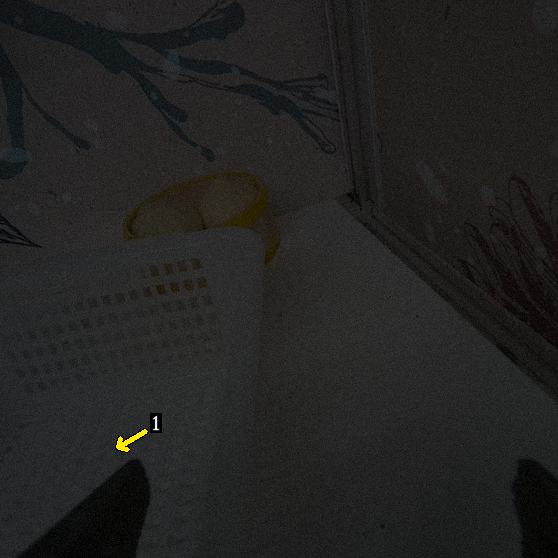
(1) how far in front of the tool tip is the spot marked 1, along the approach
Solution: Around 11.3 centimetres
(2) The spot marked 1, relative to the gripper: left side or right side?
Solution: Left
